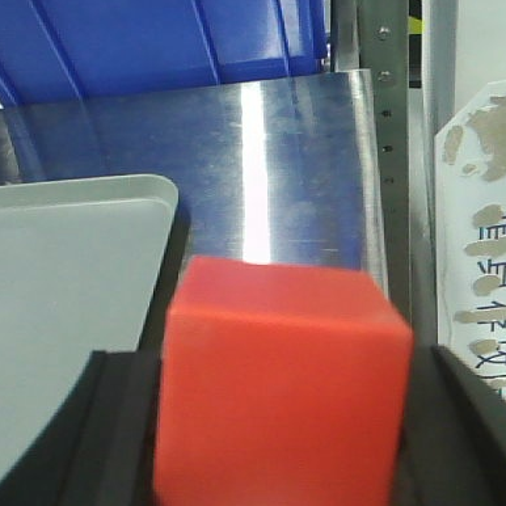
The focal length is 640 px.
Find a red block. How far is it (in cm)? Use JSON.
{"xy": [286, 357], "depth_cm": 9.5}
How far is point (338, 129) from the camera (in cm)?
50.9
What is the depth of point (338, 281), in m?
0.122
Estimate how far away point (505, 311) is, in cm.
103.4
